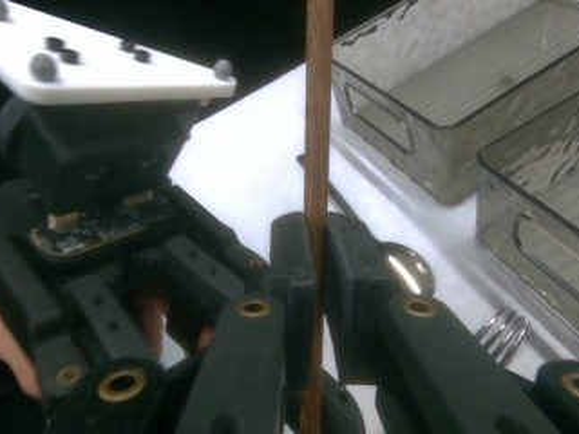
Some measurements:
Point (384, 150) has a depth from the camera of 0.33m.
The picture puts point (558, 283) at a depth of 0.20m.
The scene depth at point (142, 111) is 0.13m.
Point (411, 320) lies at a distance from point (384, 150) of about 0.28m.
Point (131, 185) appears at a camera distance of 0.14m.
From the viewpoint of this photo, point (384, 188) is 0.32m away.
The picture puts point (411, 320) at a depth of 0.07m.
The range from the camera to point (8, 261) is 0.12m.
